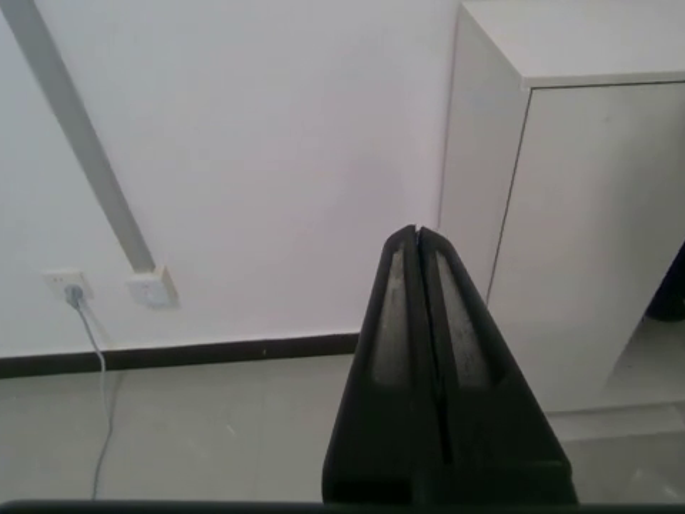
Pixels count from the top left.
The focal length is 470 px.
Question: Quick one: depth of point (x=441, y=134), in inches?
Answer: 29.9 inches

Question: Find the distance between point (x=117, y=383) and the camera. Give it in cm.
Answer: 111.2 centimetres

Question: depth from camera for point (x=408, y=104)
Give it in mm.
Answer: 723 millimetres

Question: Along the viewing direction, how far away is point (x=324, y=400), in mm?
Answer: 1040 millimetres

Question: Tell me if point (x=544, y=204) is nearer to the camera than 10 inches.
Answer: nope

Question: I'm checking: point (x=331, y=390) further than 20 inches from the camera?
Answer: yep

